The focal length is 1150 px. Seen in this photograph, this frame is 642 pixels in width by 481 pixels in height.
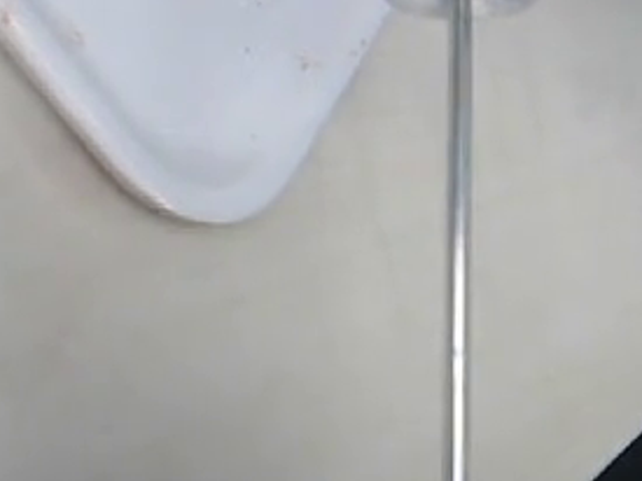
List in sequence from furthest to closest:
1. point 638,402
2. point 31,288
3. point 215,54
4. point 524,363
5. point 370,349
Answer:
point 638,402 → point 524,363 → point 370,349 → point 215,54 → point 31,288

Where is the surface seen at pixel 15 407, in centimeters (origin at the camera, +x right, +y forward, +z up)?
(-4.9, 19.0, -2.7)

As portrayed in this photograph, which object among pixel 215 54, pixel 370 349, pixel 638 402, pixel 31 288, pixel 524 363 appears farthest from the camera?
pixel 638 402

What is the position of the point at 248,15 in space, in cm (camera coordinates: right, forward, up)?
(-1.5, 24.6, 4.7)

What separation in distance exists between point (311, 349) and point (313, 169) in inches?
1.58

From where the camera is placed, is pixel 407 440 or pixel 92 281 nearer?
pixel 92 281

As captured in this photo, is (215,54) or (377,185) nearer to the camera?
(215,54)

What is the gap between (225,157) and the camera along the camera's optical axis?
230mm

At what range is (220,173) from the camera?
0.23 meters

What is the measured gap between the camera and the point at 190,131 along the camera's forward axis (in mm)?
226

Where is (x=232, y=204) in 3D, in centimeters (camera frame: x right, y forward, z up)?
(-1.7, 22.5, 0.7)

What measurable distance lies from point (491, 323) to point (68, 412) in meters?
0.15

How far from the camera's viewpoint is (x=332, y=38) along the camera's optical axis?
0.26 metres

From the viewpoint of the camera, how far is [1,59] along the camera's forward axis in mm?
197

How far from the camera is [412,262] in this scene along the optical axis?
285mm

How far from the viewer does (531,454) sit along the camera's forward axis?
32.3cm

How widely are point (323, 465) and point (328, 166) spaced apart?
2.65 inches

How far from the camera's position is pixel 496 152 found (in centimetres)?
32.6

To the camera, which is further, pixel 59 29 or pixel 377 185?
pixel 377 185

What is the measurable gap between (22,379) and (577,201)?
0.726 feet

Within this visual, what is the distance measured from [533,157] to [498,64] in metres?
0.03

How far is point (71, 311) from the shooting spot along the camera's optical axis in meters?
0.20

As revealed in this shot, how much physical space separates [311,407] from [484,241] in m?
0.09
